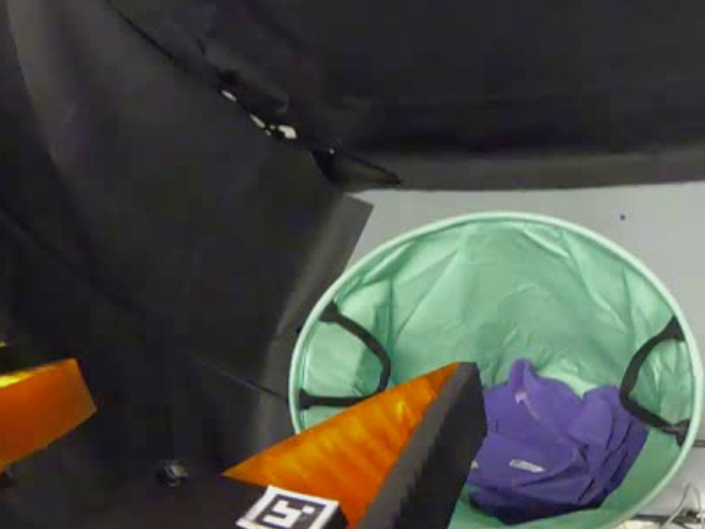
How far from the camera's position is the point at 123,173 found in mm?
987

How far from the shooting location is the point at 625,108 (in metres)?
0.907

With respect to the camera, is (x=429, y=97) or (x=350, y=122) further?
(x=350, y=122)

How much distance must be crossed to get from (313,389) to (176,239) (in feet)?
2.040

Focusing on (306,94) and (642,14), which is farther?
(306,94)

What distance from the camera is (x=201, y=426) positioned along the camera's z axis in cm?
114.7

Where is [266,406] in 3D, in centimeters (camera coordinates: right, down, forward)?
(-22.8, 37.7, 130.0)

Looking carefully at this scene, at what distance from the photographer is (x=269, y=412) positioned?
51.03 inches

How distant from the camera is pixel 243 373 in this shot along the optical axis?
1255 millimetres

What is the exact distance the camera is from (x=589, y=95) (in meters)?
0.902

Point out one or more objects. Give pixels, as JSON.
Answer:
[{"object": "purple garment", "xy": [547, 450]}]

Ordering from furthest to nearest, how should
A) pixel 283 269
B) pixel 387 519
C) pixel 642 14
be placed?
1. pixel 283 269
2. pixel 642 14
3. pixel 387 519

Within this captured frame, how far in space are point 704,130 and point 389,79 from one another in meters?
0.633

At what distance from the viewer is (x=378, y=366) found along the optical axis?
0.627 meters

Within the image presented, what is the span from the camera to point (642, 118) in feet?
3.021

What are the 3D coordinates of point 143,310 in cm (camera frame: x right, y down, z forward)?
(-42.7, 12.1, 107.6)

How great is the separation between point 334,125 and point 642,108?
64.6 cm

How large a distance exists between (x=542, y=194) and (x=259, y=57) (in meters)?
0.708
